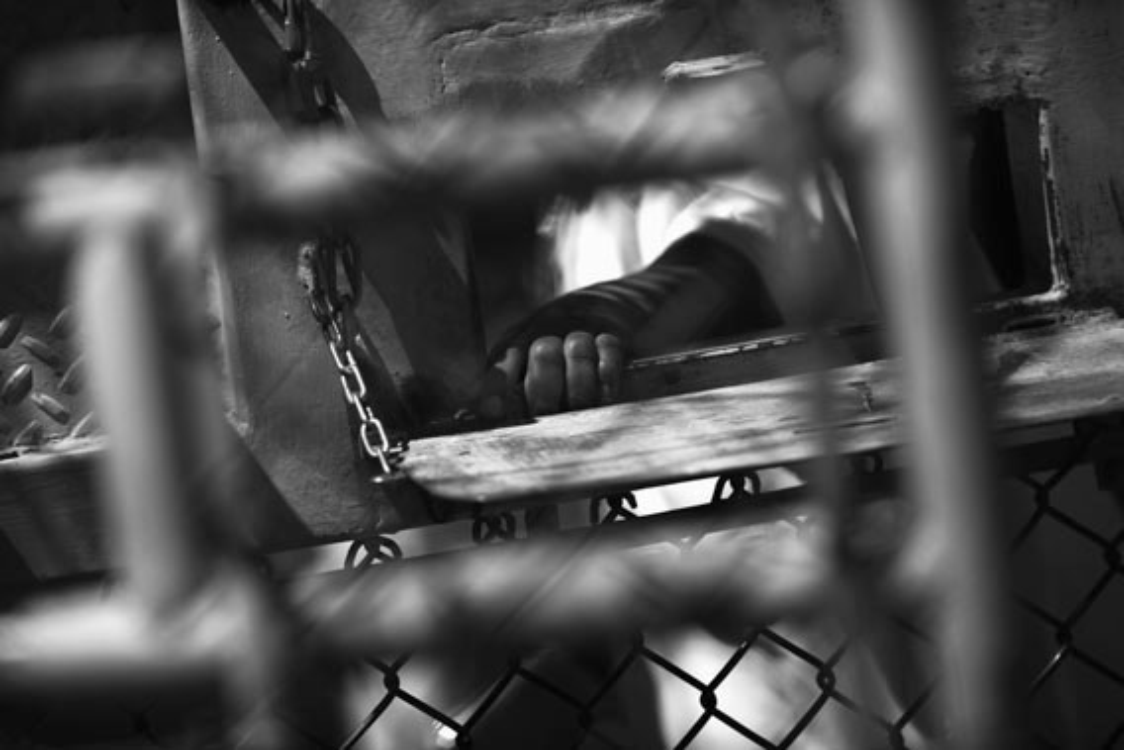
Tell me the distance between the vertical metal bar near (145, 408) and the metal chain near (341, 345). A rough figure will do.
0.49 meters.
